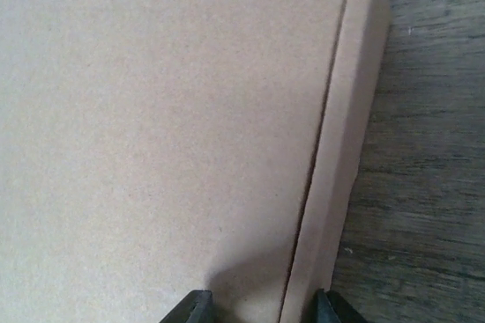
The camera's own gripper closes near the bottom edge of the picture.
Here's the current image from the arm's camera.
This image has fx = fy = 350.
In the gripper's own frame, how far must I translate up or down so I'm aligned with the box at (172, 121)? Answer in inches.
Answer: Shift 1.7 in up.
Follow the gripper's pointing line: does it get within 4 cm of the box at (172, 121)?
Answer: no
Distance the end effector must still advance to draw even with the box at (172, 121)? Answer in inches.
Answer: It's 1.5 in.
